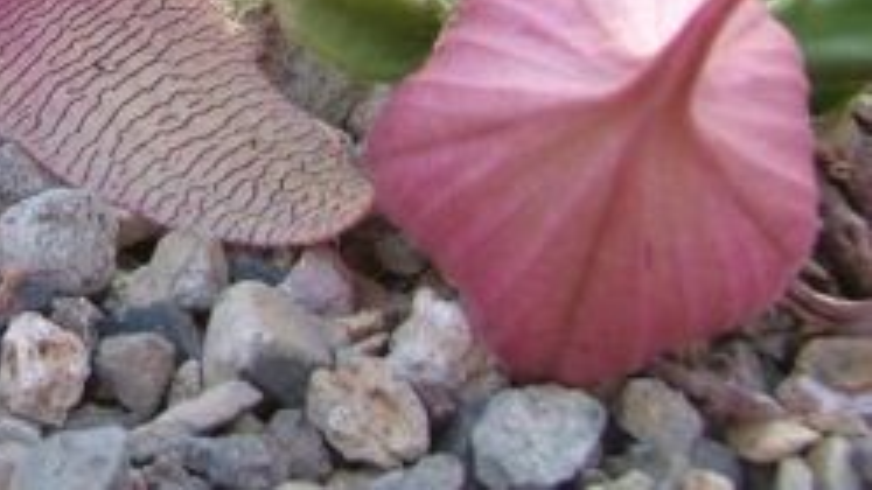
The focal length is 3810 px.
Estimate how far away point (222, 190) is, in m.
0.836
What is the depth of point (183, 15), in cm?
87.8
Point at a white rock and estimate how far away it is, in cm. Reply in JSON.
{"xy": [369, 414], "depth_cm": 82.7}
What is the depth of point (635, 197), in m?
0.756
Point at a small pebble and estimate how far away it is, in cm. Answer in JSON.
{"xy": [61, 239], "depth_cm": 88.8}
